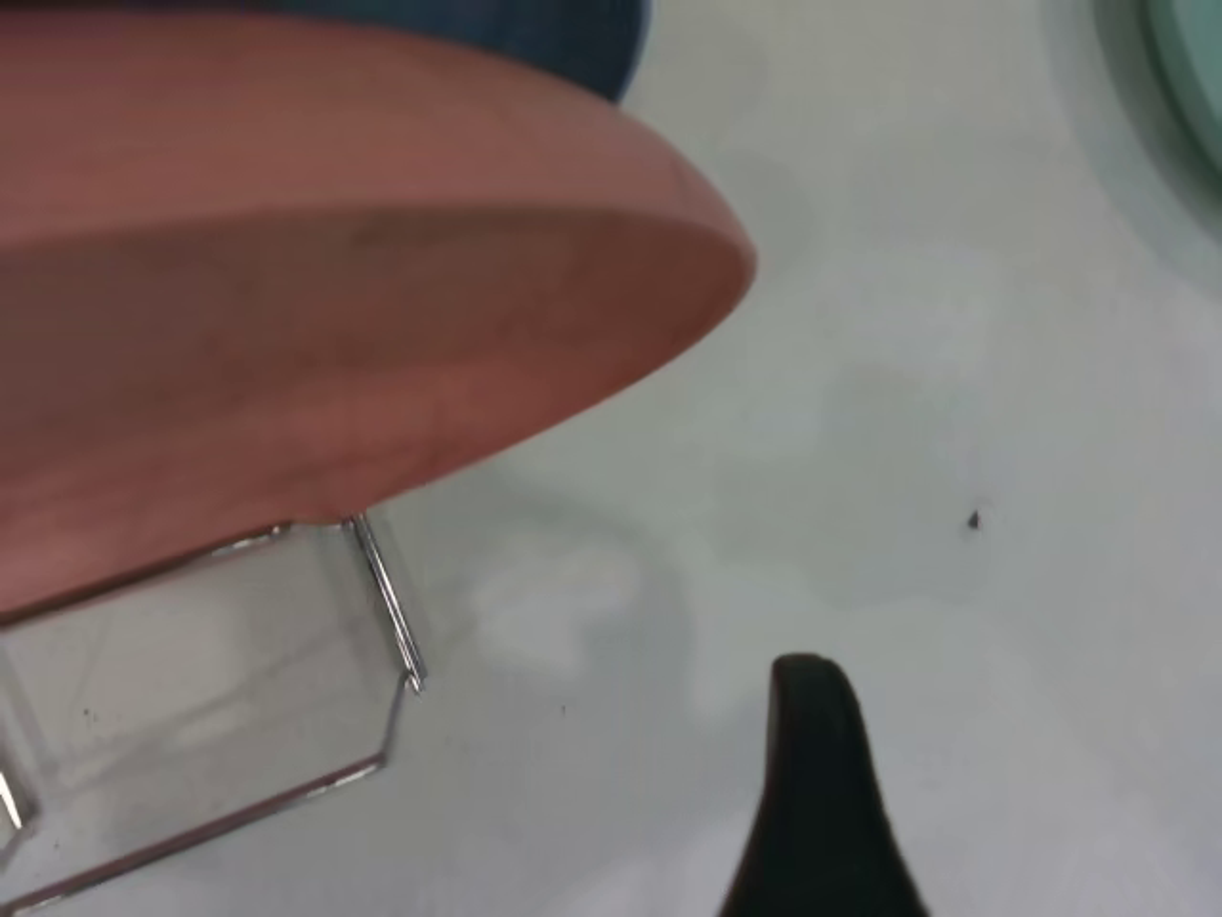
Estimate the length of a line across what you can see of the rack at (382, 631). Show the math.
Actual size ≈ 5.7 cm
Edges: (141, 580), (231, 829)
Size in the image = √((231 − 141)² + (829 − 580)²) = 265 px
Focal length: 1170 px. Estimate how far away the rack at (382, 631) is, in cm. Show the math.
Depth = focal length × actual size ÷ size in the image = 1170 × 5.7 ÷ 265 = 25.2 cm
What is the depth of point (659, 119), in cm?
29.5
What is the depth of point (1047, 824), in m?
0.31
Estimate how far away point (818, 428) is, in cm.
29.9
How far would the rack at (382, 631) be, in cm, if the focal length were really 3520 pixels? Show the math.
Depth = focal length × actual size ÷ size in the image = 3520 × 5.7 ÷ 265 = 75.7 cm
